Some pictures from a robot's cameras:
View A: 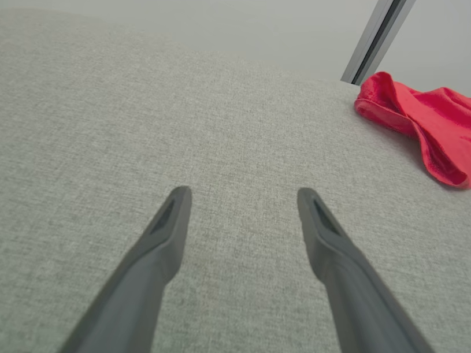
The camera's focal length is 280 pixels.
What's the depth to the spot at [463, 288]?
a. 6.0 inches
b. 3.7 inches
a
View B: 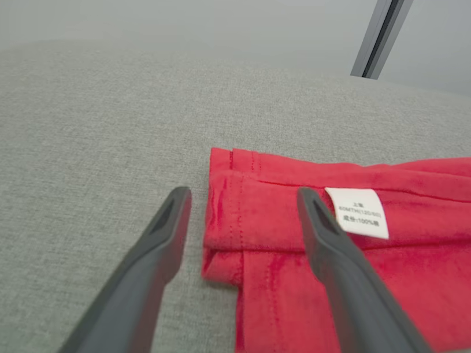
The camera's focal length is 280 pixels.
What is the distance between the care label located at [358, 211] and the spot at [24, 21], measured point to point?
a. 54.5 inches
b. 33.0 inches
b
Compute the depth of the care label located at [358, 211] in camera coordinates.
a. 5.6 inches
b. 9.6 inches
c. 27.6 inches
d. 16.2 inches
a
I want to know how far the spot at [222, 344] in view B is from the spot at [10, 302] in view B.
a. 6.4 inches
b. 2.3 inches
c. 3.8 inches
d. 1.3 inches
c
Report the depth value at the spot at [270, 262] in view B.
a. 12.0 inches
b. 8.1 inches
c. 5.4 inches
c
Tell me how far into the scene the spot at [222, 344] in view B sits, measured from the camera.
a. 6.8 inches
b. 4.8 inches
b
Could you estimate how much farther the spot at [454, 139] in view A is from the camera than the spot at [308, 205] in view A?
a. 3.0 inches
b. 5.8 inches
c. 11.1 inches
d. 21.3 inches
b
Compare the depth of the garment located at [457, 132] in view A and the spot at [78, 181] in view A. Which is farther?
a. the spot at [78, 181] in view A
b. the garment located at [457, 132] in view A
b
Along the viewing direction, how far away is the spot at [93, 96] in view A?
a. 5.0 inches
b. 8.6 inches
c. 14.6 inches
b
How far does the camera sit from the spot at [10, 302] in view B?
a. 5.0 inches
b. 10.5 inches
a
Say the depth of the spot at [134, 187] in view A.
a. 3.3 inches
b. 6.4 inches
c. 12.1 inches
b
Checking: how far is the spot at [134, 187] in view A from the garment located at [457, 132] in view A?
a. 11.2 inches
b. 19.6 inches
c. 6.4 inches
a
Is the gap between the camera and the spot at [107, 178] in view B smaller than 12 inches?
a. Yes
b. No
a
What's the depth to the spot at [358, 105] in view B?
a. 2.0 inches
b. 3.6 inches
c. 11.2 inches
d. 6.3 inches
c
